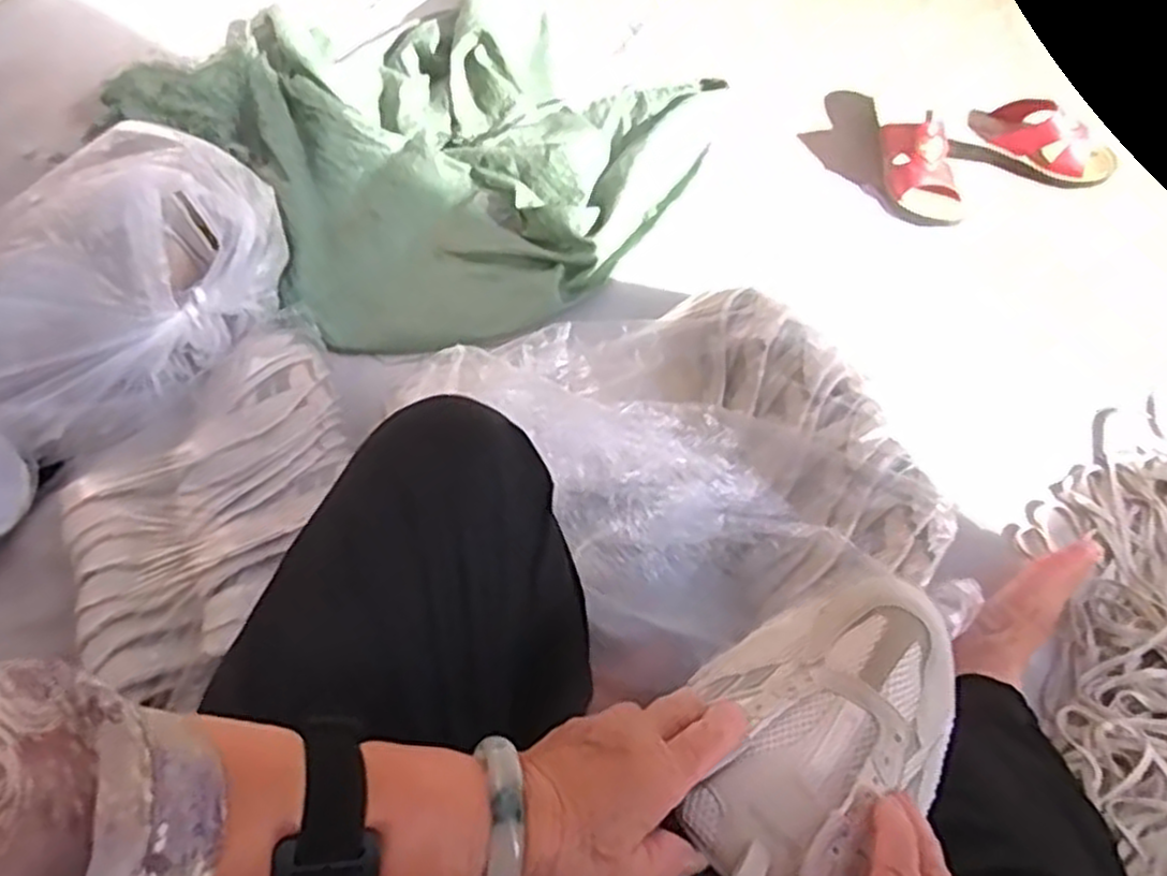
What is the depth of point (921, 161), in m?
1.004
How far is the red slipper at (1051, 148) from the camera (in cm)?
106.1
